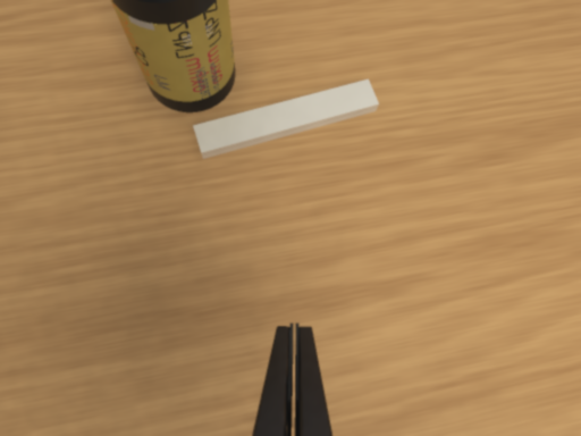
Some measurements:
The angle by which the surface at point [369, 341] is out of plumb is 90 degrees.
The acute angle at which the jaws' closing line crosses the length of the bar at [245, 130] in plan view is 19 degrees.
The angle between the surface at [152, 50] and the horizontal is 90 degrees.
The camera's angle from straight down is 17 degrees.
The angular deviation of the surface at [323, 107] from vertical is 90 degrees.
